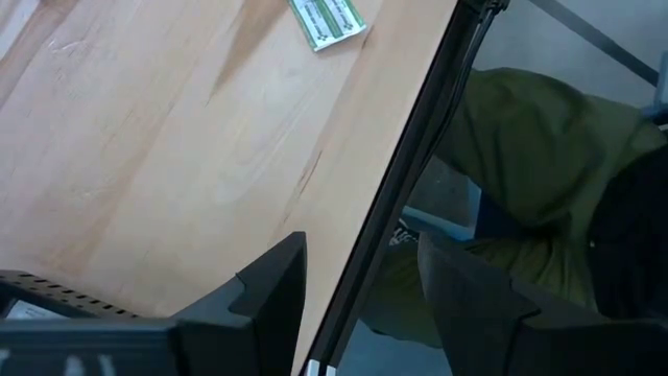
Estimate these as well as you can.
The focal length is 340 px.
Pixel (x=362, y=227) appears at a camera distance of 0.23 meters.
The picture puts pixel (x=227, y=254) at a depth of 0.21 meters.
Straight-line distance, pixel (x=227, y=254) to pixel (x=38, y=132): 0.12 meters.
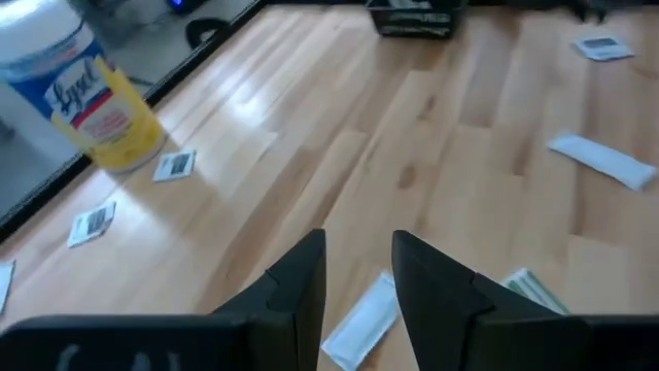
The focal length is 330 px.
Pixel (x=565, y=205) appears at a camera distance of 0.31 meters.
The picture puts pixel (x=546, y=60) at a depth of 0.45 meters.
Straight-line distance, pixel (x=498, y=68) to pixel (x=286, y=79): 0.32 meters.
